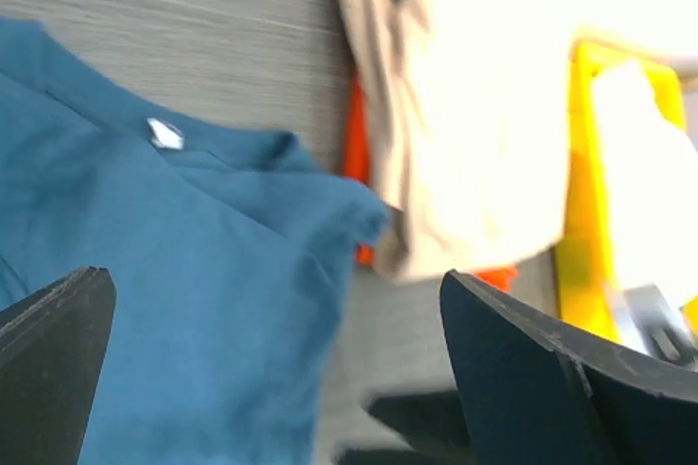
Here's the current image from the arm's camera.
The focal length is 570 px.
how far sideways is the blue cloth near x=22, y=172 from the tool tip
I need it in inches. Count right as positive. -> -4.8
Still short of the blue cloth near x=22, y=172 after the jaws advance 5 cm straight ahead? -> yes
